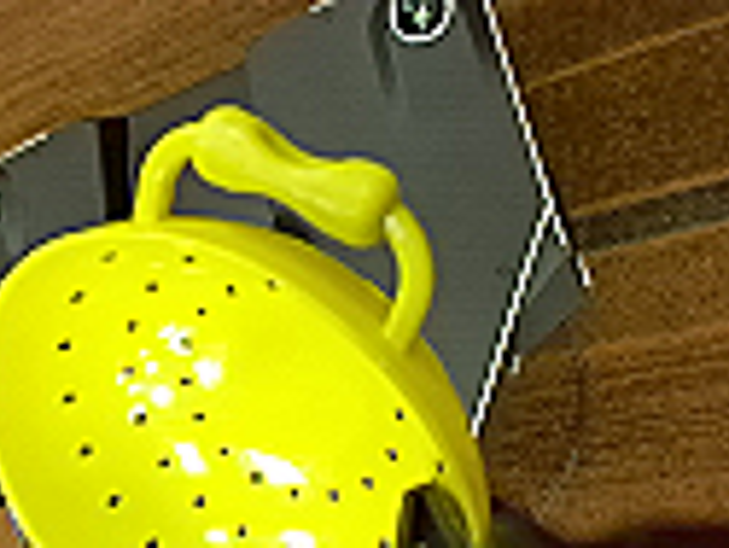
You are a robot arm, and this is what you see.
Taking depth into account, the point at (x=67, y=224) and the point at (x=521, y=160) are 48 cm apart.
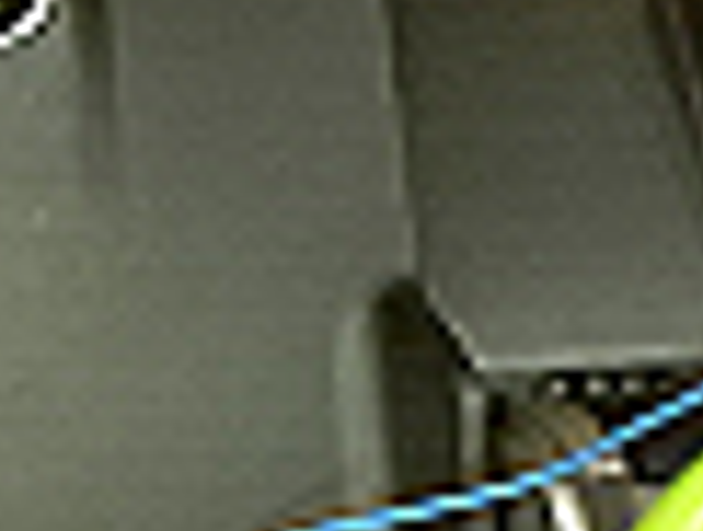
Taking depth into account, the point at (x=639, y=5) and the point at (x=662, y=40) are 2 cm apart.
